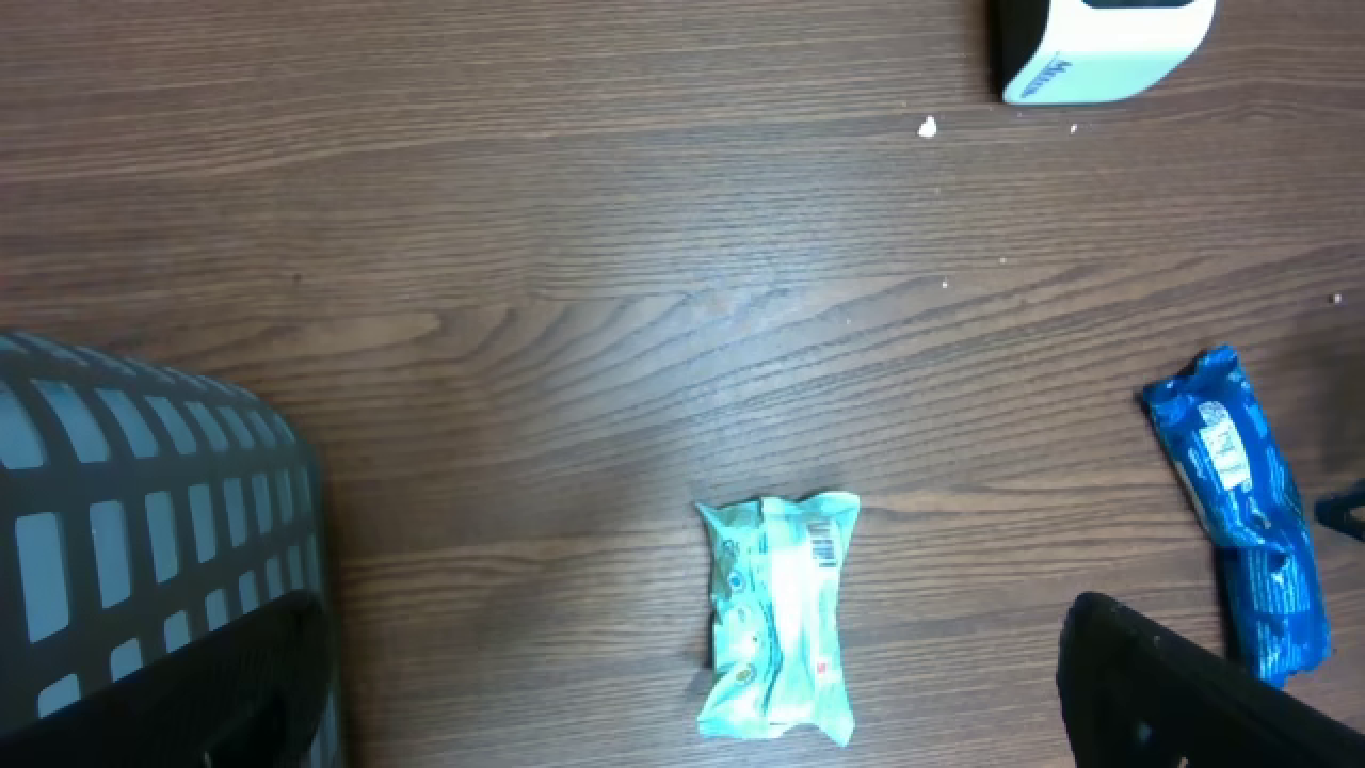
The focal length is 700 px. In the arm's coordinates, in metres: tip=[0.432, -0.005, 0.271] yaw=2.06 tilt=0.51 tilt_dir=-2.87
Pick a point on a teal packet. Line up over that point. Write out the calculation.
Teal packet: pixel (779, 540)
Going straight down, the gripper lands at: (622, 468)
Gap right in the image ≈ 0.079 m
Gap up in the image ≈ -0.034 m
Image right, in the arm's axes = (cos(yaw), sin(yaw)) = (cos(2.06), sin(2.06)) = (-0.470, 0.883)
Image up, in the arm's axes = (-sin(yaw), cos(yaw)) = (-0.883, -0.470)
Move = gap right × image right + gap up × image up = 0.079 × (-0.470, 0.883) + (-0.034) × (-0.883, -0.470) = (-0.007, 0.086) m
New position = tip + move = (0.432, -0.005) + (-0.007, 0.086) = (0.425, 0.081) m
Distance to move = √((-0.007)² + 0.086²) = 0.086 m
Lined up already (within 0.02 m)? 0.086 ≥ 0.02, so no
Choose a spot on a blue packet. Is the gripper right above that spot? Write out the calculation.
Blue packet: pixel (1206, 412)
Going straight down, the gripper lands at: (622, 468)
Gap right in the image ≈ 0.325 m
Gap up in the image ≈ 0.032 m
Image right, in the arm's axes = (cos(yaw), sin(yaw)) = (cos(2.06), sin(2.06)) = (-0.470, 0.883)
Image up, in the arm's axes = (-sin(yaw), cos(yaw)) = (-0.883, -0.470)
Move = gap right × image right + gap up × image up = 0.325 × (-0.470, 0.883) + 0.032 × (-0.883, -0.470) = (-0.181, 0.272) m
New position = tip + move = (0.432, -0.005) + (-0.181, 0.272) = (0.251, 0.267) m
Distance to move = √((-0.181)² + 0.272²) = 0.327 m
Lined up (within 0.02 m)? 0.327 ≥ 0.02, so no
